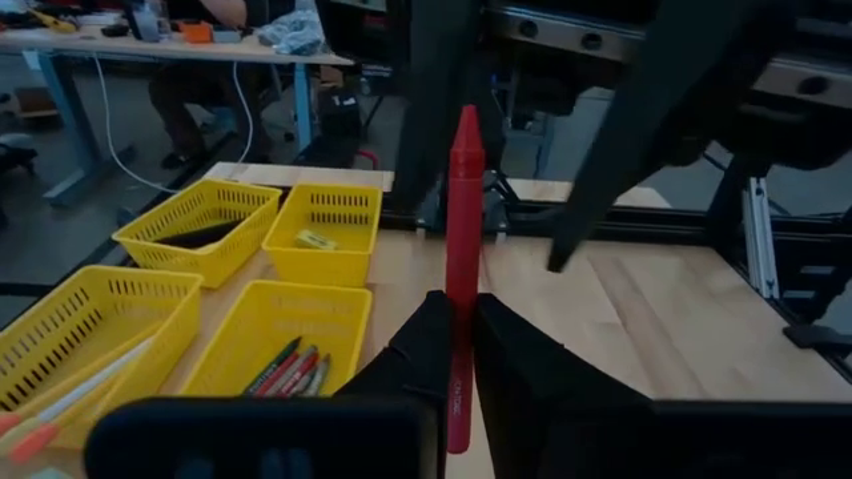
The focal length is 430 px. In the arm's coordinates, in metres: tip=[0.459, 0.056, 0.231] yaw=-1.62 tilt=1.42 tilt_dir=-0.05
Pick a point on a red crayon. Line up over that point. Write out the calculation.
Red crayon: at (461, 266)
Spot straight below the gripper: (468, 318)
Error right in the image ≈ -0.004 m
Error up in the image ≈ -0.002 m
Image right, in the arm's axes = (cos(yaw), sin(yaw)) = (cos(-1.62), sin(-1.62)) = (-0.049, -0.999)
Image up, in the arm's axes = (-sin(yaw), cos(yaw)) = (0.999, -0.049)
Move = error right · image right + error up · image up = -0.004 · (-0.049, -0.999) + (-0.002) · (0.999, -0.049) = (-0.002, 0.004) m
Goal = tip + move = (0.459, 0.056) + (-0.002, 0.004) = (0.457, 0.060) m
Length of the move = √((-0.002)² + 0.004²) = 0.004 m
Lined up before moving (within 0.02 m)? 0.004 < 0.02, so yes
